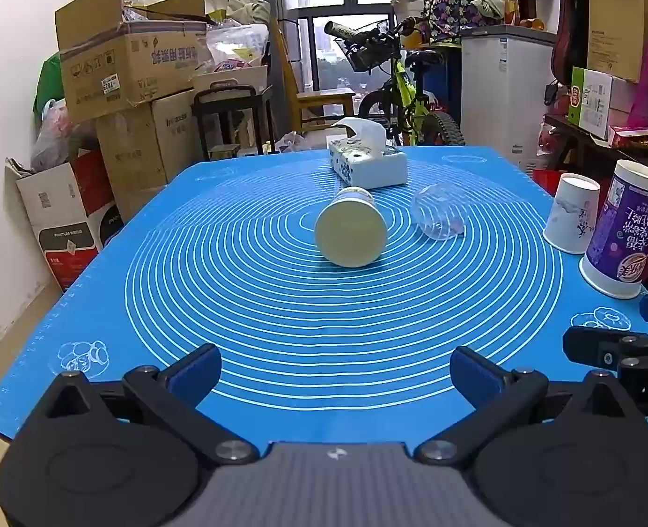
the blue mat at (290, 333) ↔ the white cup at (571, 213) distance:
0.322 m
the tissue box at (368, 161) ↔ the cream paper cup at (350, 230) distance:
0.199 m
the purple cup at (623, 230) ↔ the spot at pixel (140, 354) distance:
0.449 m
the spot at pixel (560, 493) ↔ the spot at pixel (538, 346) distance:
0.232 m
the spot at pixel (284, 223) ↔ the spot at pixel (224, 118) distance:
0.967 m
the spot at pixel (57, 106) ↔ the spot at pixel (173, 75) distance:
0.469 m
